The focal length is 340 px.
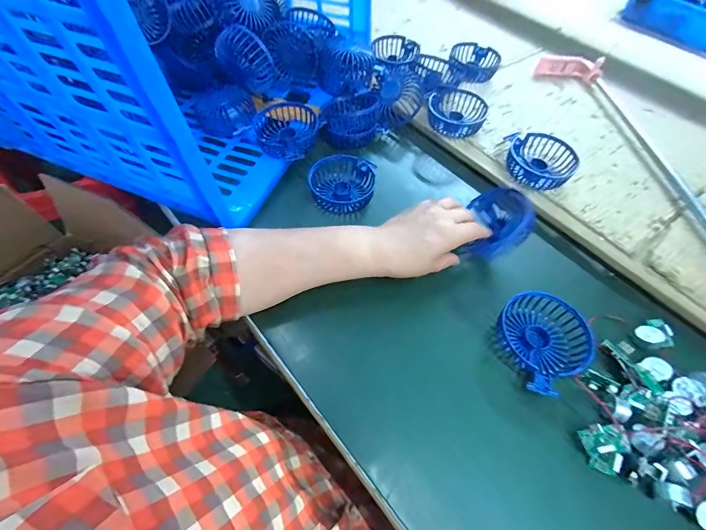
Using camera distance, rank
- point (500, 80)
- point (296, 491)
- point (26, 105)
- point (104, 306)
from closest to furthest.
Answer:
point (104, 306)
point (296, 491)
point (26, 105)
point (500, 80)

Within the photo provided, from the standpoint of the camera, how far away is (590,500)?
29.7cm

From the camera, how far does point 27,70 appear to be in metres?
0.324

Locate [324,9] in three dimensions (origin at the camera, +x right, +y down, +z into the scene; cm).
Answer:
(-5.0, -44.4, 58.3)

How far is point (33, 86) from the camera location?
0.337 m

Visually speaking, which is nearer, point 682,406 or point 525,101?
point 682,406

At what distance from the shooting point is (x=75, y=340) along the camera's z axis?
0.718 ft

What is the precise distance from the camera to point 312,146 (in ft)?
1.623

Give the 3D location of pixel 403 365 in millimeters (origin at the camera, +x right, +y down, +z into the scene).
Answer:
(55, 108, 362)

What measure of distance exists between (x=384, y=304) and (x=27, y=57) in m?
0.410

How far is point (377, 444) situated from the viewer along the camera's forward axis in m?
0.340

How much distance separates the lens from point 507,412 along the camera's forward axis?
0.338 metres

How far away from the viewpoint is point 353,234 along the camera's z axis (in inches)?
14.21

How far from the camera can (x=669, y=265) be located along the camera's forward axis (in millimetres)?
405

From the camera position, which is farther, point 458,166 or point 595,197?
point 458,166

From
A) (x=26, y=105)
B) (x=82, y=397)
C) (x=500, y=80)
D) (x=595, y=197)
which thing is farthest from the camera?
(x=500, y=80)

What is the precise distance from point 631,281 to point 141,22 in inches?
29.52

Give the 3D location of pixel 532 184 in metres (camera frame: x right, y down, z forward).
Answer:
(0.249, -0.112, 0.464)

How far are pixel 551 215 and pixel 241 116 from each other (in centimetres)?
46.0

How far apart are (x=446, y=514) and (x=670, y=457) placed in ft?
0.692

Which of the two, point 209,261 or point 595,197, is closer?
point 209,261

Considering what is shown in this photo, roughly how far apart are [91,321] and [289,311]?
176mm

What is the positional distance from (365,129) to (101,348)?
1.426 feet
